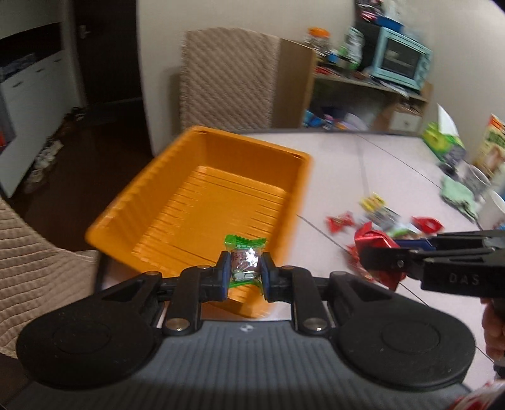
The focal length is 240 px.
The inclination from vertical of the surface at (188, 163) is 13 deg.
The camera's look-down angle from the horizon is 46 deg.
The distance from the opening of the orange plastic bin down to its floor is 6.5 centimeters.
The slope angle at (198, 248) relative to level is 1 deg.
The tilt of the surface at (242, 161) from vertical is 15 deg.
